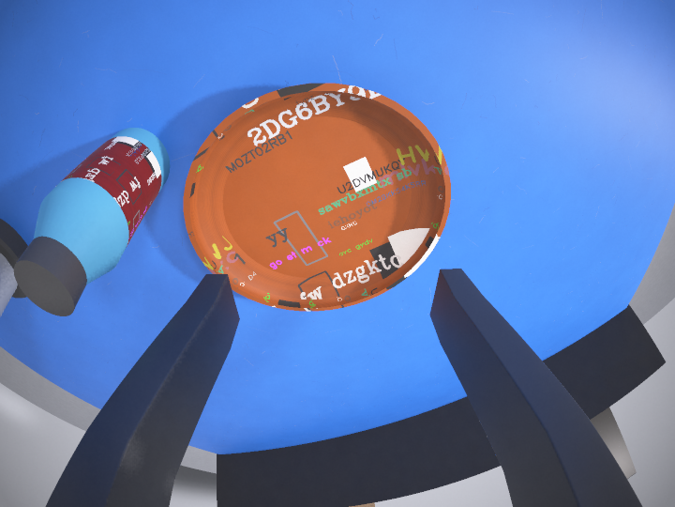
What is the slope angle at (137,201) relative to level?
90°

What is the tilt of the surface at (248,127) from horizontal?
31°

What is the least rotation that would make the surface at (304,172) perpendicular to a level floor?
90°

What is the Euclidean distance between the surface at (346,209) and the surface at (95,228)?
0.14 m

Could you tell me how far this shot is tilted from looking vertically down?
42°

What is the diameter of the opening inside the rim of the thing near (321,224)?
0.15 m

